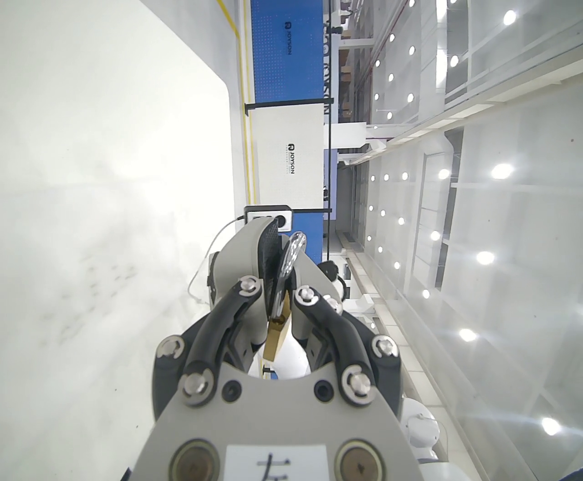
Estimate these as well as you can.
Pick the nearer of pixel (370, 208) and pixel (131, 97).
Pixel (131, 97)
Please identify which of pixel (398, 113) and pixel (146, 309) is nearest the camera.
Pixel (146, 309)
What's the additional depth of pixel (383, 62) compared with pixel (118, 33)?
656.5 cm
